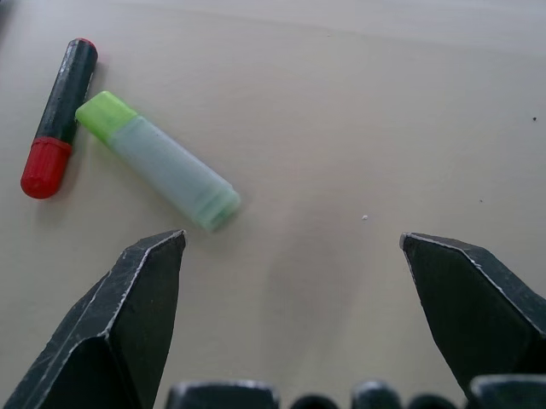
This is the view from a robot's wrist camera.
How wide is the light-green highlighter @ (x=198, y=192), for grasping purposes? 2.3 cm.
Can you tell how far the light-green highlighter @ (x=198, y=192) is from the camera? 15.1 cm.
